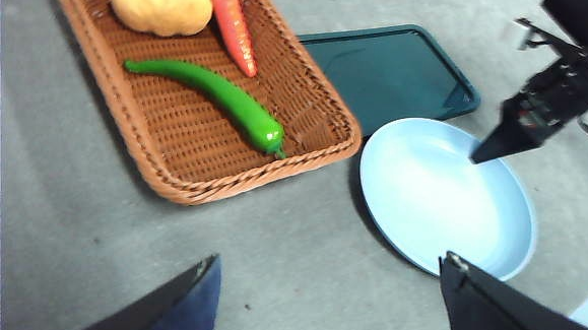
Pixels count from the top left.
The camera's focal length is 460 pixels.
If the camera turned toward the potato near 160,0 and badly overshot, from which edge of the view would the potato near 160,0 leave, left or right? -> Right
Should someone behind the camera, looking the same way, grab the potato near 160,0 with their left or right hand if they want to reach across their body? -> Right
